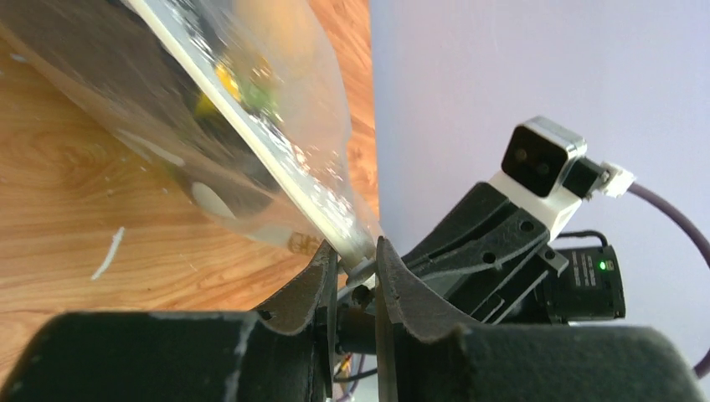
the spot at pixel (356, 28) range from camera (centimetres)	62.9
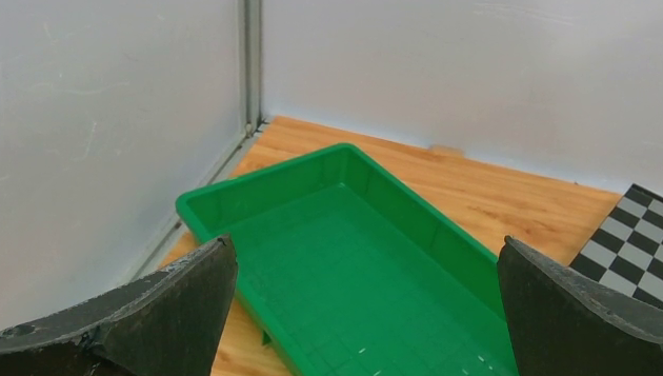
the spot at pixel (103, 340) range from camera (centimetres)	7.7
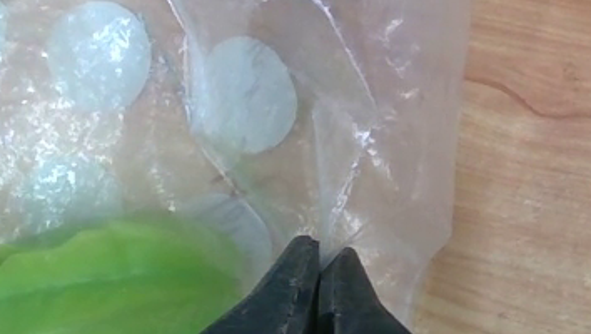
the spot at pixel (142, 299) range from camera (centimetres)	17.9
